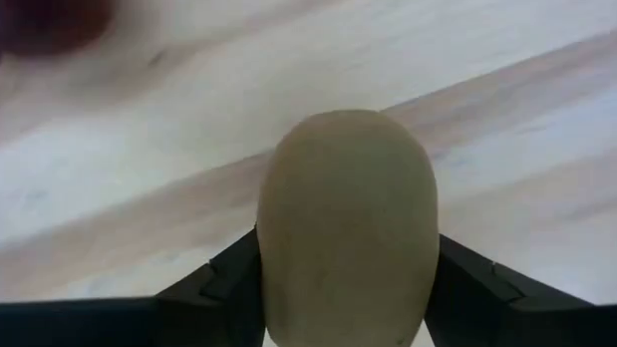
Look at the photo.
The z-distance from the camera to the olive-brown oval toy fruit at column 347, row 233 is 7cm.
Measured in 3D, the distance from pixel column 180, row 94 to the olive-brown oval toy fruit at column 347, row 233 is 9cm.
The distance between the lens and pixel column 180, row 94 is 12cm.
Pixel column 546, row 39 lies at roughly 12cm from the camera.
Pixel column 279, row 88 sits 12cm from the camera.
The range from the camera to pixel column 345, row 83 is 12cm.
